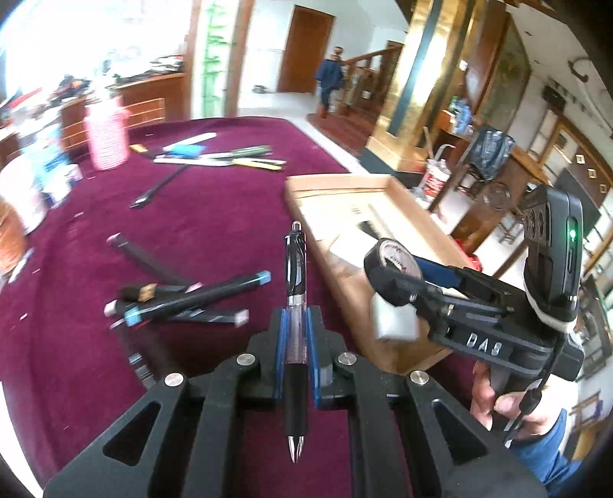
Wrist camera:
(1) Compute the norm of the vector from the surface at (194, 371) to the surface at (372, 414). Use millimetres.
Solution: Roughly 181 millimetres.
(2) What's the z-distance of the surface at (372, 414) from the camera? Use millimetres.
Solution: Depth: 49 millimetres.
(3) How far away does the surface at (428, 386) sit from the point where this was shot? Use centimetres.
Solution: Roughly 5.6 centimetres.
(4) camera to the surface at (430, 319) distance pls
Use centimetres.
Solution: Close to 11.2 centimetres.
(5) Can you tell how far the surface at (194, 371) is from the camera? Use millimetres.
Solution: Depth: 178 millimetres.
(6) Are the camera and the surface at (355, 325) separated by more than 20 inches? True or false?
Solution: false
